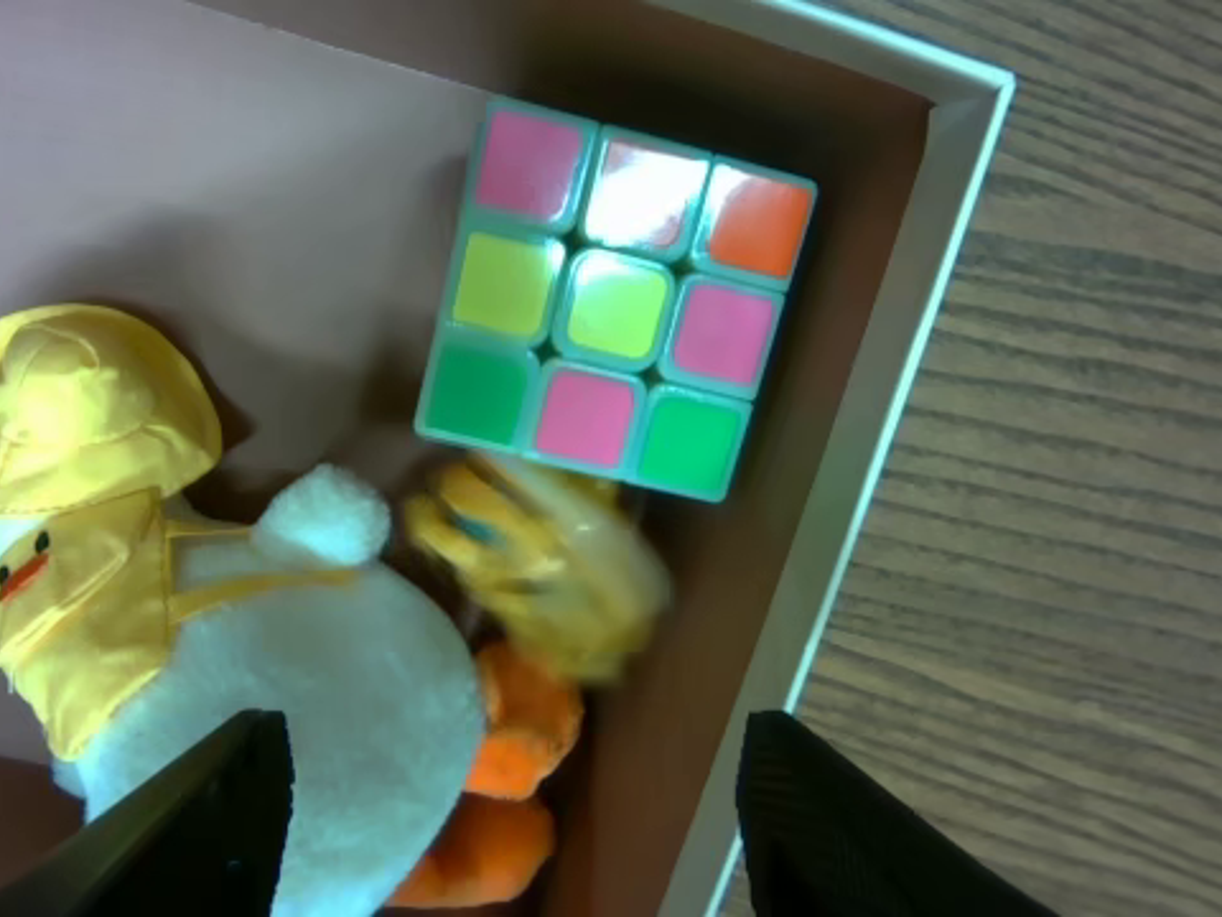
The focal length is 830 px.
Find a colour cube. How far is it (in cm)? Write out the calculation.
Location: (627, 233)
Opposite edges: (566, 466), (654, 139)
Size in the image = √((654 - 566)² + (466 - 139)²) = 339 px
True size ≈ 5.6 cm
Depth = focal length · true size / size in the image = 830 · 5.6 / 339 = 13.7 cm
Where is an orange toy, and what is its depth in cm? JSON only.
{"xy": [474, 869], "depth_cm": 18.4}
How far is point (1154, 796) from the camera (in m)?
0.230
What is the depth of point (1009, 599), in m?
0.215
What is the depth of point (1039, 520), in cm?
21.1
